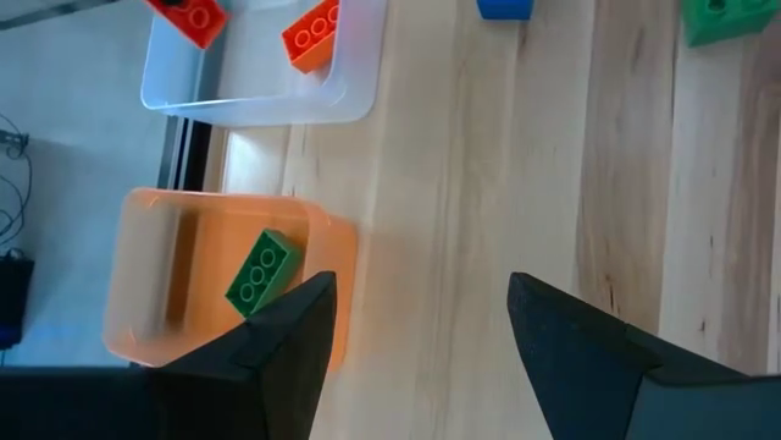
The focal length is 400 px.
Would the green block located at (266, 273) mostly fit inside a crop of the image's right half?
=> no
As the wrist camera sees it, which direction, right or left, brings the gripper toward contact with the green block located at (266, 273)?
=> left
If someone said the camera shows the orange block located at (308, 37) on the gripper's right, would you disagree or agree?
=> disagree
